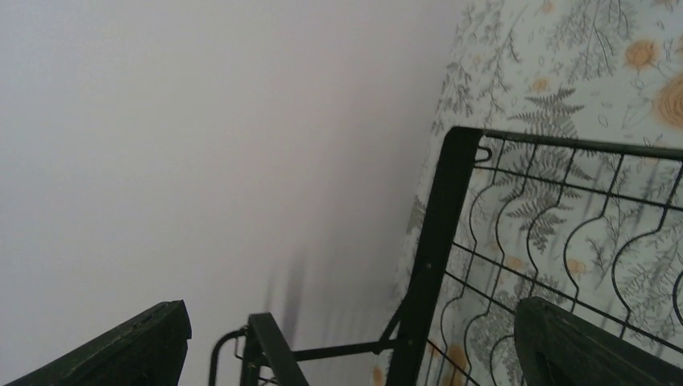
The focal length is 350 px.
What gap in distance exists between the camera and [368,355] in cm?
54.1

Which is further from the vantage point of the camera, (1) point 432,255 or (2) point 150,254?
(1) point 432,255

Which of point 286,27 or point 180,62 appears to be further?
point 286,27

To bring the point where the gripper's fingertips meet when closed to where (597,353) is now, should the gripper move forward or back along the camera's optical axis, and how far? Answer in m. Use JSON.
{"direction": "back", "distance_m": 0.032}

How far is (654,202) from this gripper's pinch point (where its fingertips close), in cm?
28.6

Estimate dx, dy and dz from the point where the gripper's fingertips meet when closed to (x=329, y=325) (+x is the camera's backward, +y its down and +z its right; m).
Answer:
(-0.393, 0.153, -0.020)

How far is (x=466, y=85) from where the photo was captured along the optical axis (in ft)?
1.416

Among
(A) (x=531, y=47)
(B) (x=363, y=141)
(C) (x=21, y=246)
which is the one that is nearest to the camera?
(C) (x=21, y=246)

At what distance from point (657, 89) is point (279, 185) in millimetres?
349

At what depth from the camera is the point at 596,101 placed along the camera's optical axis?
30.1 centimetres

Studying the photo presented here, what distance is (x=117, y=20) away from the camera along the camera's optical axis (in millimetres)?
292

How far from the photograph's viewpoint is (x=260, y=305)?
43.0 cm

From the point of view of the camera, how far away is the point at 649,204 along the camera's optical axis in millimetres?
262

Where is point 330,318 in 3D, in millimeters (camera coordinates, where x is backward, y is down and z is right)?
(-486, 177, -17)

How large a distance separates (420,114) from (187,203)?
307 mm

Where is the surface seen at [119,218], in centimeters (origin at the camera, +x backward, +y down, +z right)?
(-33.3, 2.5, -21.5)

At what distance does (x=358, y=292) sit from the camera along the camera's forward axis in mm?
497

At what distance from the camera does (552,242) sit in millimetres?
325

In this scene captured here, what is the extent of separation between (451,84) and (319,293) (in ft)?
1.073

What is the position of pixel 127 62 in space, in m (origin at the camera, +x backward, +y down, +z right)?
(-0.302, -0.114, -0.189)

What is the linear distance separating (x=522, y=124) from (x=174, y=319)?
372 mm

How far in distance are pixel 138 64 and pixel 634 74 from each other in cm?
41.8

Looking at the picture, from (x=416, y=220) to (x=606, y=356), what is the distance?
0.434m

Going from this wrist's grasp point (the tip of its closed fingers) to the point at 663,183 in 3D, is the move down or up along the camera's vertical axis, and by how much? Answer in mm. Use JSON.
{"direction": "up", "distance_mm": 41}

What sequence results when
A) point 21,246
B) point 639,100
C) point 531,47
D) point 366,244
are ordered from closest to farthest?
point 639,100, point 21,246, point 531,47, point 366,244

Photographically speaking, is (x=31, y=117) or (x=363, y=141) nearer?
(x=31, y=117)

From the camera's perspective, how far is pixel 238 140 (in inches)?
14.37
